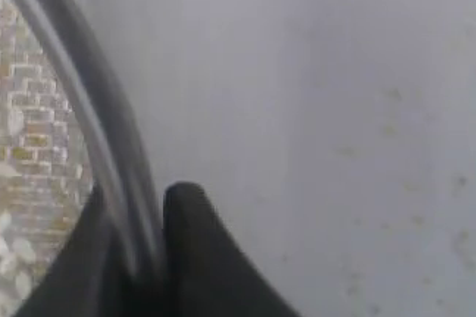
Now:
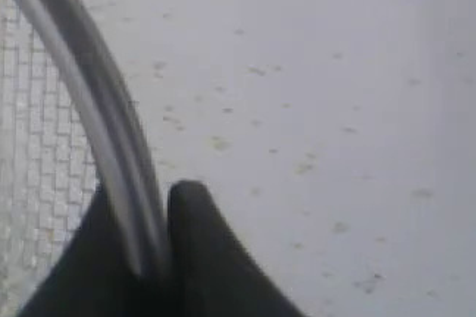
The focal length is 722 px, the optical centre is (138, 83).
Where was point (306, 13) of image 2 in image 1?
out of view
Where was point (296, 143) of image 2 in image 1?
out of view
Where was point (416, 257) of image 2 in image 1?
out of view
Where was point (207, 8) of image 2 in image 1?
out of view
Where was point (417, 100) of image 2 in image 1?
out of view
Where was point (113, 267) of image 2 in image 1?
on the gripper
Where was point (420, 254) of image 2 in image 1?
out of view
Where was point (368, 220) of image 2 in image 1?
out of view
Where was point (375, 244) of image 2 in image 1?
out of view
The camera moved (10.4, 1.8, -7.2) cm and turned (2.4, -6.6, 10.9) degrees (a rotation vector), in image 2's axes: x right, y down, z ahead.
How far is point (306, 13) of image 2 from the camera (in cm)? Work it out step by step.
In image 1: out of view, so can't triangulate
Estimated depth ≈ 23.6 cm
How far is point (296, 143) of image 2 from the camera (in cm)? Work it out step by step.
In image 1: out of view, so can't triangulate
Estimated depth ≈ 23.7 cm
